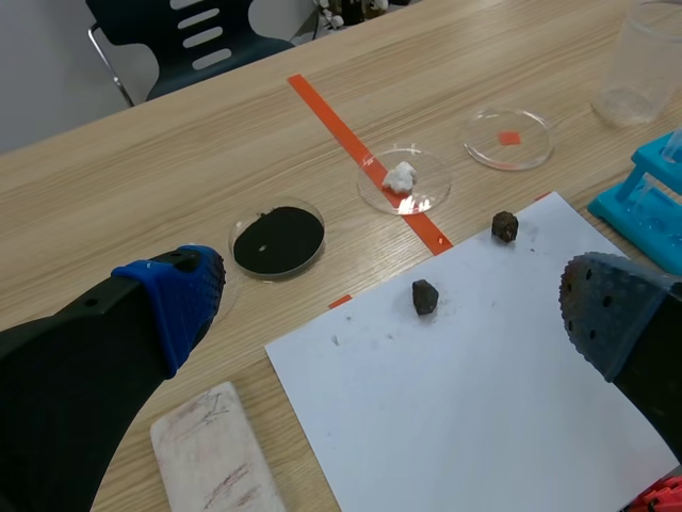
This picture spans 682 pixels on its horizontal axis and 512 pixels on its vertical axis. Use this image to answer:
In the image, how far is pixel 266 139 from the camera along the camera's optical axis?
467 millimetres

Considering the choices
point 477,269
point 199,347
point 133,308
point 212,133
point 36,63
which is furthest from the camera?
point 36,63

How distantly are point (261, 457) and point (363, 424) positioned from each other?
0.072m

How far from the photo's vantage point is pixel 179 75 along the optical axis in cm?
105.5

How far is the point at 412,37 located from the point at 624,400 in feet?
1.625

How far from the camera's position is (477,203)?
393 millimetres

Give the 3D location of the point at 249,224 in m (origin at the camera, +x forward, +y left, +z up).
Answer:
(0.399, 0.090, 0.037)

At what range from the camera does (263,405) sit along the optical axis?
0.303m

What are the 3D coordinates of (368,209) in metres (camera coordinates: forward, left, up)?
(0.399, -0.022, 0.051)

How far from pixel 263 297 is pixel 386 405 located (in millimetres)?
135

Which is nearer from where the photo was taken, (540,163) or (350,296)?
(350,296)

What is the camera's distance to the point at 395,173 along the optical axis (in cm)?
40.2

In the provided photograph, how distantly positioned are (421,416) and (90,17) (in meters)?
1.069

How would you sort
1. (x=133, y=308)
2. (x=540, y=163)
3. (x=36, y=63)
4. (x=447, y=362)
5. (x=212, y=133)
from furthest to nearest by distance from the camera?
(x=36, y=63) → (x=212, y=133) → (x=540, y=163) → (x=447, y=362) → (x=133, y=308)

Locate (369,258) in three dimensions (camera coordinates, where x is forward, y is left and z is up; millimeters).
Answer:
(368, -21, 4)

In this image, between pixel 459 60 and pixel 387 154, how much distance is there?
192mm

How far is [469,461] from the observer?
0.273 meters

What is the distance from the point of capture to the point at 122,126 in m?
0.500

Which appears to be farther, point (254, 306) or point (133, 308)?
point (254, 306)

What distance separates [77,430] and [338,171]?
38.3cm

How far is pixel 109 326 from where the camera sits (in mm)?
76

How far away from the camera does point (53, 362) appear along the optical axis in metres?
0.064

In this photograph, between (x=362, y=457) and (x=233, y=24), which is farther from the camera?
(x=233, y=24)
